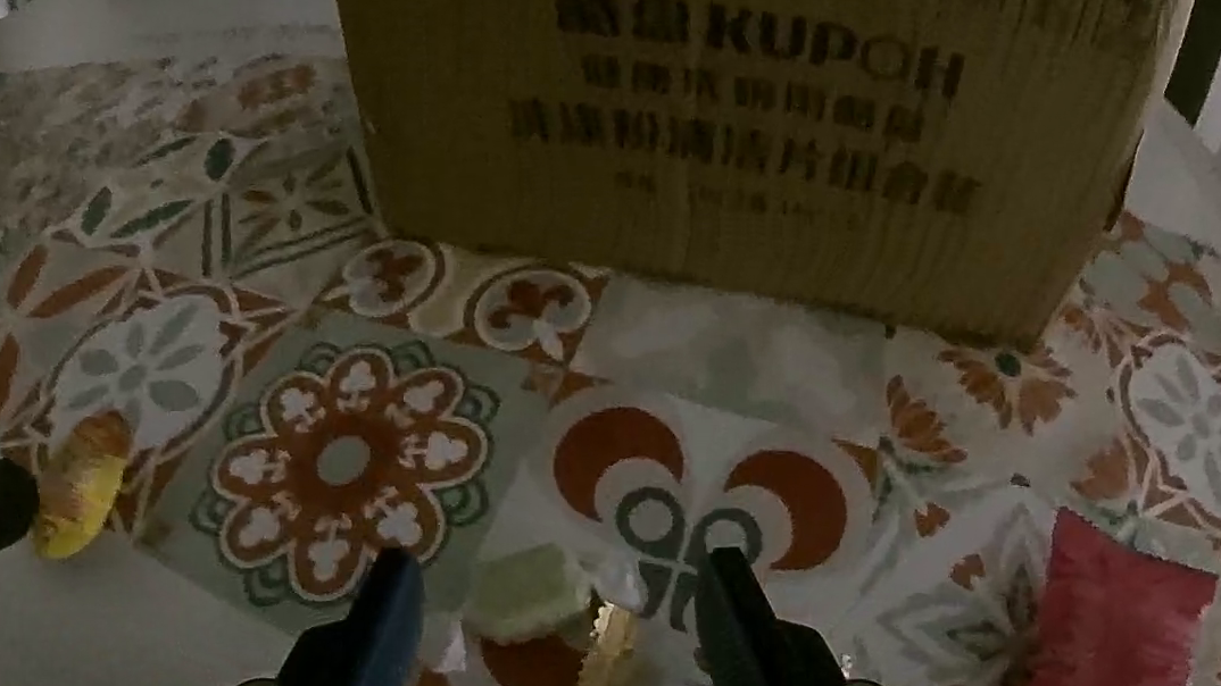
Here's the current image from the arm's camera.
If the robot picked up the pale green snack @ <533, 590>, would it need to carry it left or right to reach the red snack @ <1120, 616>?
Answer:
right
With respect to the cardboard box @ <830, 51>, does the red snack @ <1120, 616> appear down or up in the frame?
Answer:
down
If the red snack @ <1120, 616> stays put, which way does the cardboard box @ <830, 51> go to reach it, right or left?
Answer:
right
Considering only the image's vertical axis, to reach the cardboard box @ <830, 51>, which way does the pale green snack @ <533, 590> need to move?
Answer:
up
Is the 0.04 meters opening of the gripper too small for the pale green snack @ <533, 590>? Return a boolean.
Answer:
False
